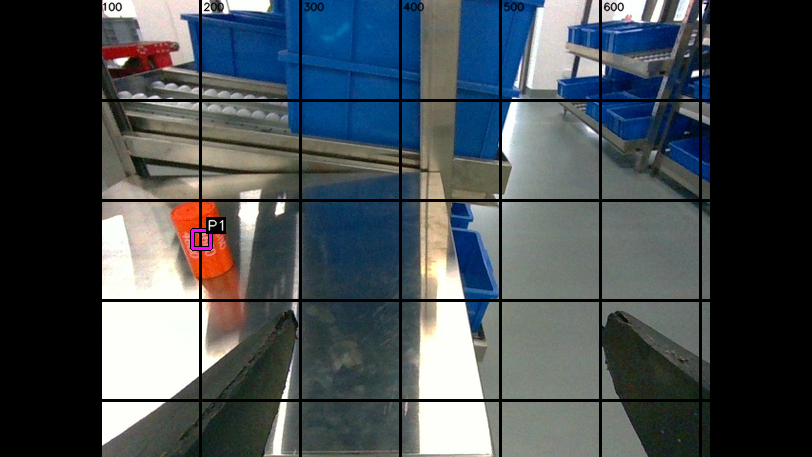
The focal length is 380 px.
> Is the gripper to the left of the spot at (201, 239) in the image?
No.
